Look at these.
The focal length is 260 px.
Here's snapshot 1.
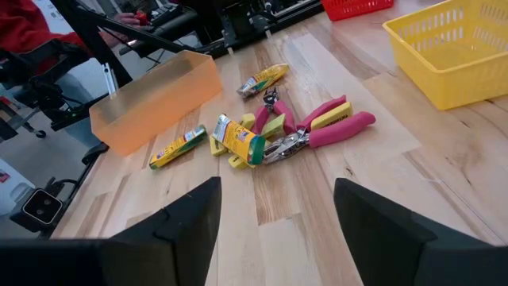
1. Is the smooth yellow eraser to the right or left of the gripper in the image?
right
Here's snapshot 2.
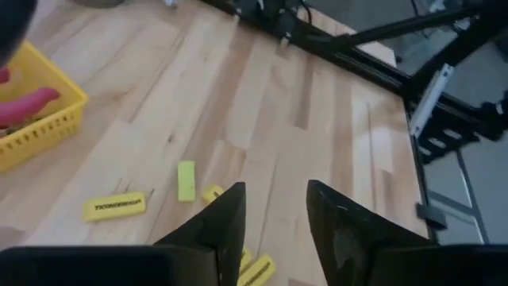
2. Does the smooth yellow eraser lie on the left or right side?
left
